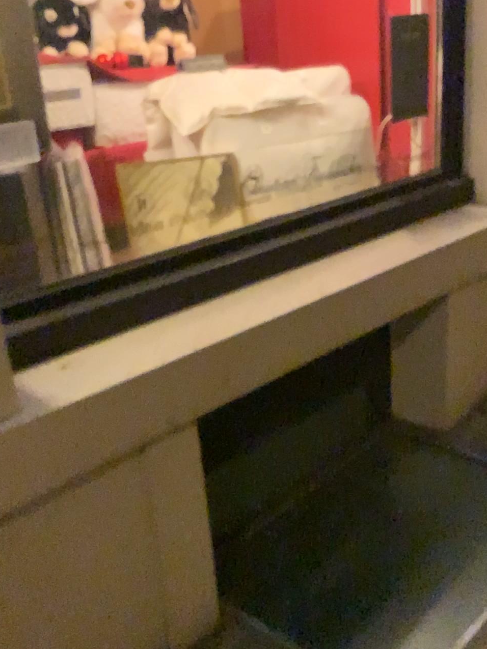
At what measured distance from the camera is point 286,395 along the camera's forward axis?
224 centimetres

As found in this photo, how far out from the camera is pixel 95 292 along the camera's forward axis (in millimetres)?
1736

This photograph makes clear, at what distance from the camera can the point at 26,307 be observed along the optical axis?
1636 mm

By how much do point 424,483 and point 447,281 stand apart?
0.58m

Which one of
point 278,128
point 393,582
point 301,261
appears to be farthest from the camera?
point 278,128

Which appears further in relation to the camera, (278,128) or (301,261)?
(278,128)

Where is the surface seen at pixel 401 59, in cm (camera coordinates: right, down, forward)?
(52, -87, 276)

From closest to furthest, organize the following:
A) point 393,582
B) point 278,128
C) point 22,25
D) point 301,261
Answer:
point 22,25
point 393,582
point 301,261
point 278,128

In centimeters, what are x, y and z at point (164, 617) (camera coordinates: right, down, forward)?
(-17, 62, 173)

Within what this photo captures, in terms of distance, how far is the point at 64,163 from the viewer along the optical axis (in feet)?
6.34

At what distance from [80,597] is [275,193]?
131 centimetres

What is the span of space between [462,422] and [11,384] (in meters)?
1.59

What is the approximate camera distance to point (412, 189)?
99.5 inches

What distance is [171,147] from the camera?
99.9 inches

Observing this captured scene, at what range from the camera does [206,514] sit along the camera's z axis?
2.11 m

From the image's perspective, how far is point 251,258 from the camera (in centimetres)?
203

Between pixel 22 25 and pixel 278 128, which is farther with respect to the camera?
pixel 278 128

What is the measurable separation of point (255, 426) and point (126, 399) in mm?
736

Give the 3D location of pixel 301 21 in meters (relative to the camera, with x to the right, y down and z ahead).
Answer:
(0.21, -1.10, 3.09)

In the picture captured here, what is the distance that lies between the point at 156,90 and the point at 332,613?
1604 millimetres

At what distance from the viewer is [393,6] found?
9.03 feet

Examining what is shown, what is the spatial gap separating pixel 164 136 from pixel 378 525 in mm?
1327
